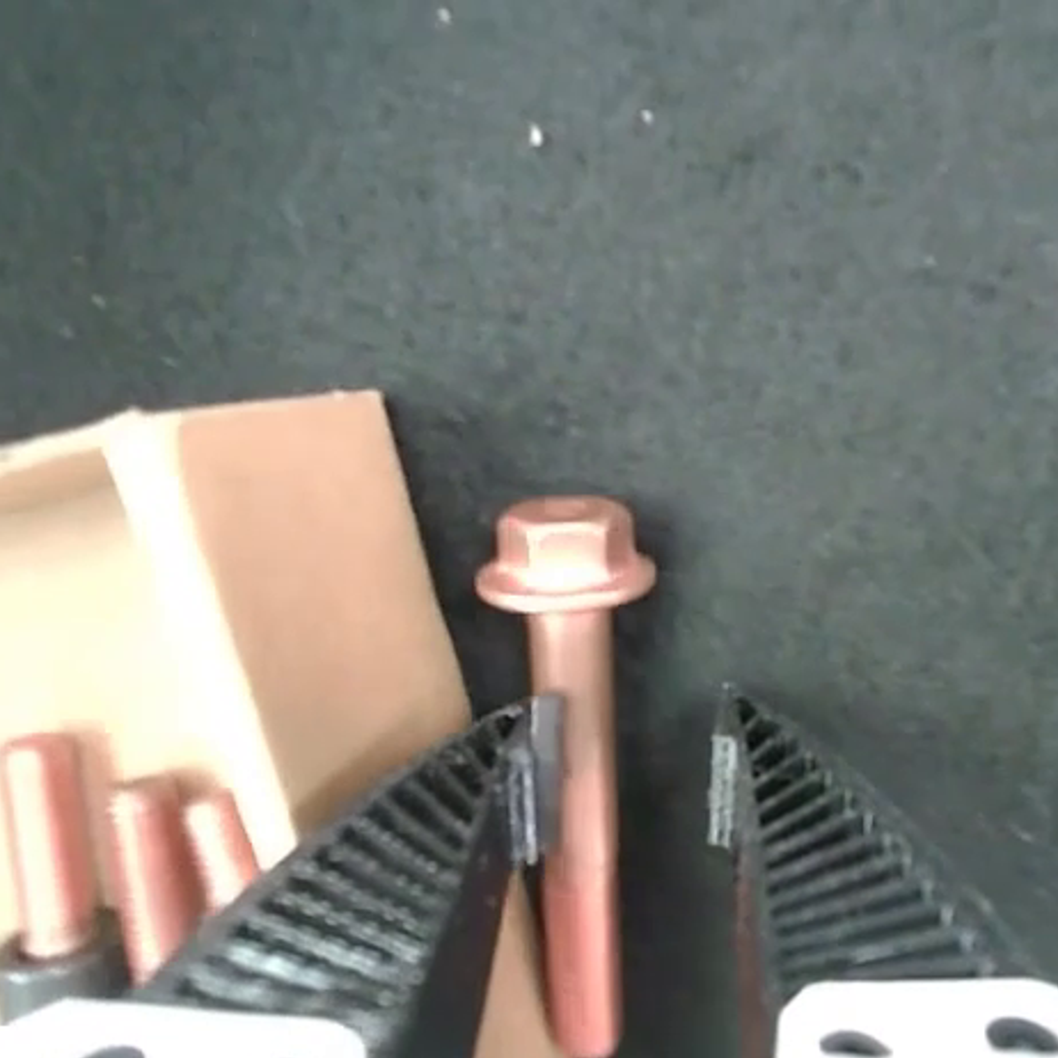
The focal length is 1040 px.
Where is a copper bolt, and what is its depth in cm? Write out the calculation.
Location: (46, 825)
Endpoints: (35, 736), (62, 954)
Size in pixels = √((62 − 35)² + (954 − 736)²) = 220 px
True size ≈ 3.8 cm
Depth = focal length × true size / size in pixels = 1040 × 3.8 / 220 = 18.0 cm
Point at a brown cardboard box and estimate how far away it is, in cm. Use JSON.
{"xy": [193, 589], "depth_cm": 10.7}
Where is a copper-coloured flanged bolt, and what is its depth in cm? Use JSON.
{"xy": [566, 566], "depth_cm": 12.7}
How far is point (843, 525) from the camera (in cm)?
13.7
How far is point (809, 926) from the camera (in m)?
0.09
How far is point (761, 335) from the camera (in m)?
0.13
